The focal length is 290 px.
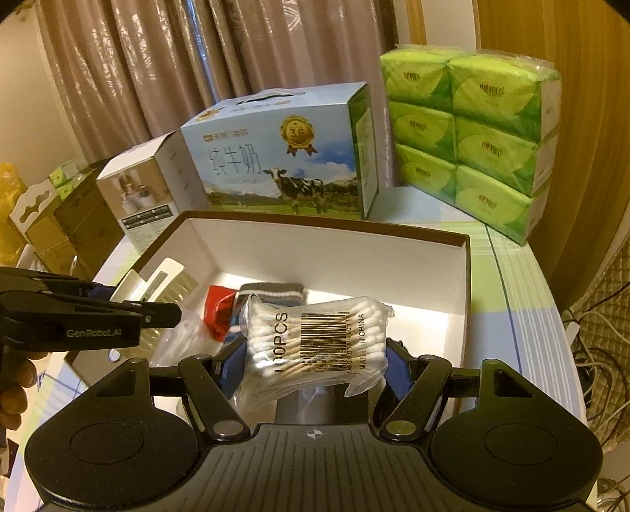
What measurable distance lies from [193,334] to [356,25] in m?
1.230

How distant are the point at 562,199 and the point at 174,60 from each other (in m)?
1.496

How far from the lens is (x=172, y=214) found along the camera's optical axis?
45.8 centimetres

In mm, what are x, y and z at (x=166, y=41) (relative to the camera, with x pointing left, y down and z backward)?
(661, -1030, -884)

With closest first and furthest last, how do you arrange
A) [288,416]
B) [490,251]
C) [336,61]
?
1. [288,416]
2. [490,251]
3. [336,61]

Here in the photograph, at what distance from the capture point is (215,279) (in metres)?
0.422

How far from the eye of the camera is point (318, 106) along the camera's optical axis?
1.018 ft

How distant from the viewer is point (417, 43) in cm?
56.7

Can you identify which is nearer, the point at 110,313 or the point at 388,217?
the point at 110,313

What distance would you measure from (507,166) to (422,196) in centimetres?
18.3

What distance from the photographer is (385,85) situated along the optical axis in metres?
0.393

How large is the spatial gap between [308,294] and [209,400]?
30.3cm

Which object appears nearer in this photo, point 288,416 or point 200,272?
point 288,416

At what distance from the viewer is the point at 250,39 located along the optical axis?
0.912 meters

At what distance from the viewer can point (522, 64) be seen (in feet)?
0.687

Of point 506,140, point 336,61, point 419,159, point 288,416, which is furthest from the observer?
point 336,61

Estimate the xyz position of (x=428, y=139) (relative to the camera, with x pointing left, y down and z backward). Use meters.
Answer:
(-0.176, -0.205, -0.400)

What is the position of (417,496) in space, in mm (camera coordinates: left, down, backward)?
(-18, 38, -37)

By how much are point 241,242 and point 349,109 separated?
0.207 m

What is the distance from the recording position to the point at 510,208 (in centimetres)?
33.6

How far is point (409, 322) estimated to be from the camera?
31.6 cm

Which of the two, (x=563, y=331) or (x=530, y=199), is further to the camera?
(x=530, y=199)

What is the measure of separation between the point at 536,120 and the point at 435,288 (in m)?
0.231
